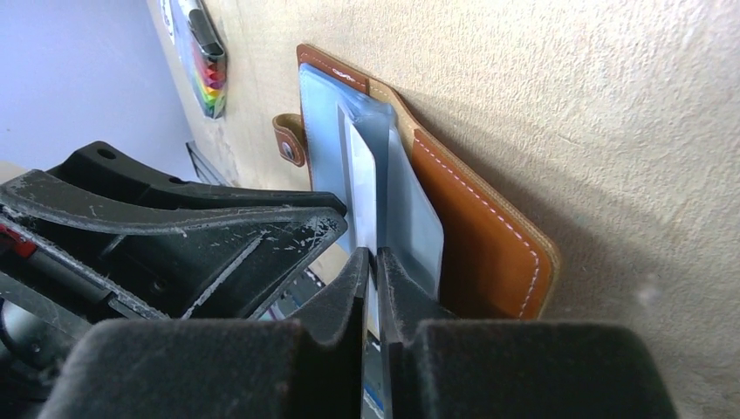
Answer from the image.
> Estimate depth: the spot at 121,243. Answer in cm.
14.8
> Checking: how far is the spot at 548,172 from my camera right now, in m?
0.096
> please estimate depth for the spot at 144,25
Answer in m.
0.551
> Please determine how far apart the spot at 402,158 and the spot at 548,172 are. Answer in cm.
4.7
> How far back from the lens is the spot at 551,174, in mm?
95
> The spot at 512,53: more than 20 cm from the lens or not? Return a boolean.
False
